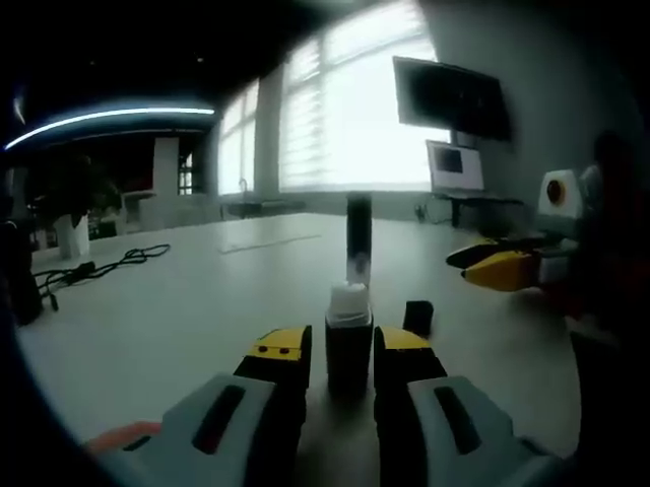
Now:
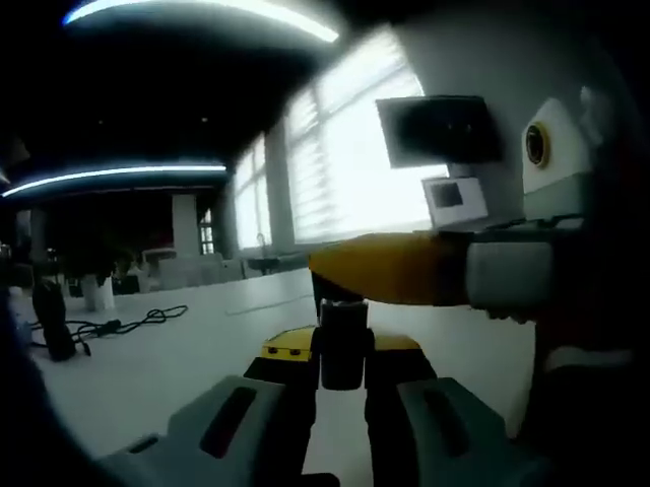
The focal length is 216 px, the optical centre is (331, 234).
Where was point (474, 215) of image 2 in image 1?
[471, 186]
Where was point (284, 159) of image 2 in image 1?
[278, 106]
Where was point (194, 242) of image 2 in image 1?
[173, 186]
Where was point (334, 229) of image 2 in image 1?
[324, 180]
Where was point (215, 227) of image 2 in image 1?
[196, 172]
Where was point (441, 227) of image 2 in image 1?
[439, 189]
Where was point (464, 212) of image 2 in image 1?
[462, 181]
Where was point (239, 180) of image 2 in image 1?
[226, 124]
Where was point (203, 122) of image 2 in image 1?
[198, 62]
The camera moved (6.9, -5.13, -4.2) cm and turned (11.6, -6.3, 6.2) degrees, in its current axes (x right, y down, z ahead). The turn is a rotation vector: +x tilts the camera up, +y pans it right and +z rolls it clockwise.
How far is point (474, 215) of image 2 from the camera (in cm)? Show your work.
In image 1: (471, 186)
Lens distortion: too large to triangulate
Estimated depth ~ 87.6 cm
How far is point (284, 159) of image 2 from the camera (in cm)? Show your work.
In image 1: (278, 106)
Lens distortion: too large to triangulate
Estimated depth ~ 242.2 cm
